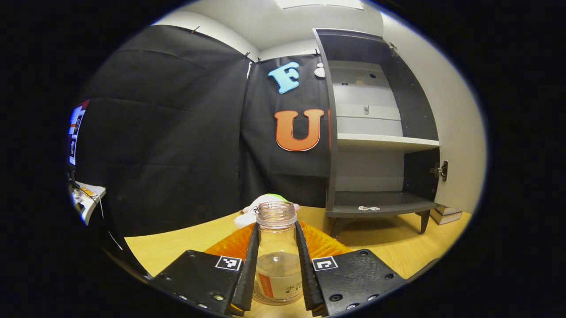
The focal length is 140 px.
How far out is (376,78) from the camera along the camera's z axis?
50.0 centimetres

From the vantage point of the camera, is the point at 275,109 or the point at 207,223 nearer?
the point at 207,223

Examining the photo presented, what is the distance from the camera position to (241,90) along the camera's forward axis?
922mm

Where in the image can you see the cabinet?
(376, 133)

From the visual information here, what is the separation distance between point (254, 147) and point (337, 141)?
25.18 inches

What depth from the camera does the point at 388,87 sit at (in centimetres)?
47.5

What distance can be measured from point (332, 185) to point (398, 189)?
0.43 meters

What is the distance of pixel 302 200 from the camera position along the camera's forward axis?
767 millimetres

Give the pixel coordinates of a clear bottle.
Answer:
(276, 252)

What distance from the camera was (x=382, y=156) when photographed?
0.48 metres

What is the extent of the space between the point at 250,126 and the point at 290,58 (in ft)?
2.66

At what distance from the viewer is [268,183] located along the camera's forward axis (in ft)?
2.81

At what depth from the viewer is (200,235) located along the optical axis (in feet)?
1.12

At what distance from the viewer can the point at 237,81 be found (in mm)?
891

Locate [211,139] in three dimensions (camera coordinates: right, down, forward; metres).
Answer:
(-0.425, -0.143, 0.777)

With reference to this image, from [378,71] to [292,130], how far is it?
68.6 cm

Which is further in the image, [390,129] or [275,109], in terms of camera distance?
[275,109]

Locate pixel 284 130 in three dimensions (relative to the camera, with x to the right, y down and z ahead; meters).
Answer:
(0.021, -0.210, 0.837)

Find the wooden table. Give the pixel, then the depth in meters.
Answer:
[186,243], 0.266 meters
